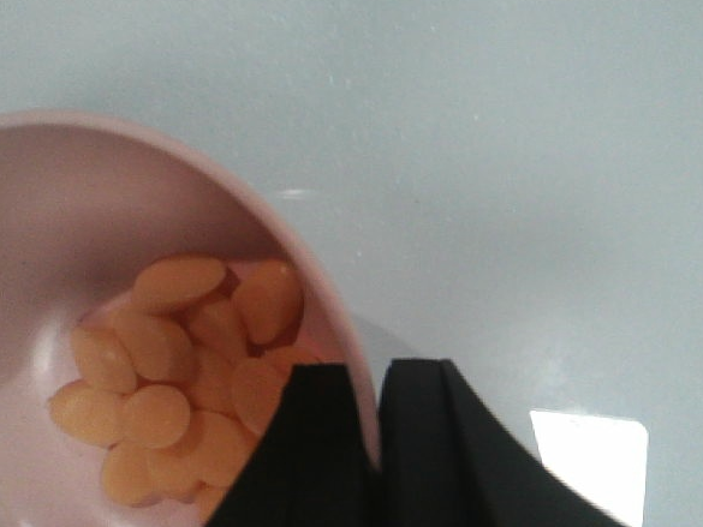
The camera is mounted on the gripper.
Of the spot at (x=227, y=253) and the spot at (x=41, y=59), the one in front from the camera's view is the spot at (x=227, y=253).
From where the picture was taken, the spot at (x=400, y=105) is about 19.4 cm away.
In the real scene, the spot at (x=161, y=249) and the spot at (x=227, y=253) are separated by 1.7 cm, point to point.
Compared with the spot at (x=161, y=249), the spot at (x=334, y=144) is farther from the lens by 4.4 cm.
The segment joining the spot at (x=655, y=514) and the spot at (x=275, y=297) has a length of 13.9 cm.
